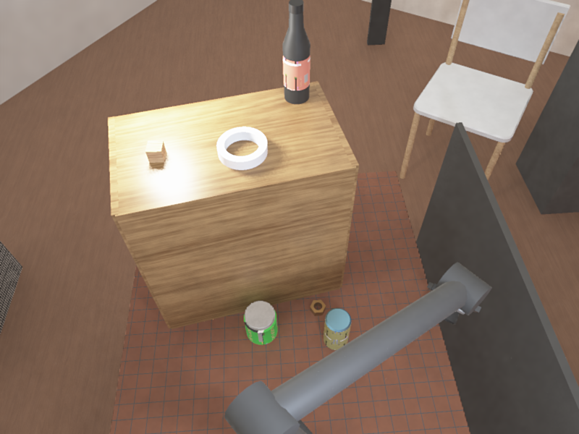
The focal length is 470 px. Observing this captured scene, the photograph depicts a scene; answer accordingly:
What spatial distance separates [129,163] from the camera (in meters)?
1.00

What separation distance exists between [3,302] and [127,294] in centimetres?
50.8

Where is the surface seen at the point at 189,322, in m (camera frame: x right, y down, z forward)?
(-0.278, 0.294, 1.313)

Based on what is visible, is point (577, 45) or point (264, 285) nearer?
point (264, 285)

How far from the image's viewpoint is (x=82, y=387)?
1.84 metres

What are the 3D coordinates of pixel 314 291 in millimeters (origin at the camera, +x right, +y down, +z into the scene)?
(72, 215, 1358)

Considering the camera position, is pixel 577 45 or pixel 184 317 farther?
pixel 577 45

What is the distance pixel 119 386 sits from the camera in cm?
121.9

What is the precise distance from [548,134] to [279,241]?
1698 millimetres

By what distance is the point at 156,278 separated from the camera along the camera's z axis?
1.11 metres

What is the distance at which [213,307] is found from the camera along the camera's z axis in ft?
4.20

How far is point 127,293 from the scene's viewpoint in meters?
2.09

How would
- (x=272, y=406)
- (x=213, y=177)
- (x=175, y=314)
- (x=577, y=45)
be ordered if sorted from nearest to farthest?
(x=272, y=406)
(x=213, y=177)
(x=175, y=314)
(x=577, y=45)

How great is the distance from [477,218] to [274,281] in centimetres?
63.9

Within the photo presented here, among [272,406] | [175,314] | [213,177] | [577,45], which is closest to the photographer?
[272,406]

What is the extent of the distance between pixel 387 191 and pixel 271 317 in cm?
64.6

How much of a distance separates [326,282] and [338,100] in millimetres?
1797

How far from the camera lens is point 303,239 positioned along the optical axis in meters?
1.14

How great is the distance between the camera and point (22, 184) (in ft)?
8.21

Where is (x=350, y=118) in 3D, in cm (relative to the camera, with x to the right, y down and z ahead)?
(35.9, -58.0, 278.1)

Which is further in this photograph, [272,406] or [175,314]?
[175,314]

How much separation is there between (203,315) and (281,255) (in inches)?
12.13

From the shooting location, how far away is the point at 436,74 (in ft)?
7.44
